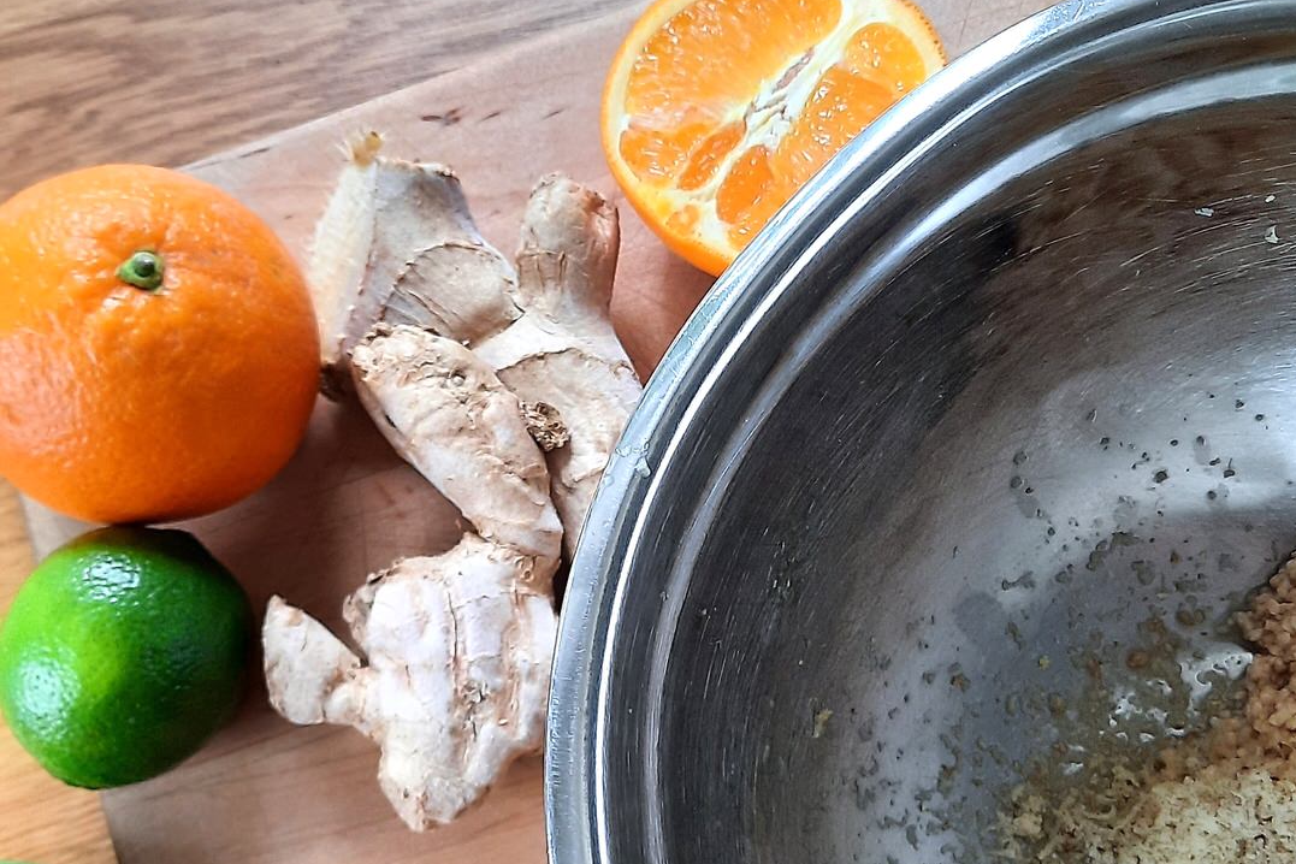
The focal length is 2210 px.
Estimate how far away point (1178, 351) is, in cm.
46.4
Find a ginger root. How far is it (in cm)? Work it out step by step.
Pixel: (480, 447)
Edge pixels: (422, 828), (454, 179)
Apparent size = sqrt((454 - 422)^2 + (828 - 179)^2) = 650 px
True size: about 13.2 cm
Depth = focal length * true size / apparent size = 2210 * 13.2 / 650 = 44.9 cm
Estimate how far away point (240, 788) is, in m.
0.471
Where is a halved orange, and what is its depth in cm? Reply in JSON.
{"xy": [751, 90], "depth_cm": 45.8}
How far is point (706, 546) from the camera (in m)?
0.411
